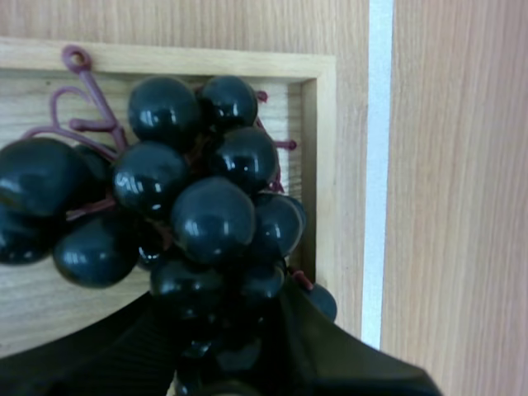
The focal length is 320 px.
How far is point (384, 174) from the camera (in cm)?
15.5
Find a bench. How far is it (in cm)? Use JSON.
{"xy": [450, 207], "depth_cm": 17.1}
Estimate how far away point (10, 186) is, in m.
0.069
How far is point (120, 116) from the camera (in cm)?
11.2
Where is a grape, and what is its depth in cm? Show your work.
Pixel: (202, 210)
Edge pixels: (174, 233), (253, 207)
Apparent size = sqrt((253 - 174)^2 + (233 - 207)^2) = 83 px
True size: about 2.0 cm
Depth = focal length * true size / apparent size = 320 * 2.0 / 83 = 7.7 cm
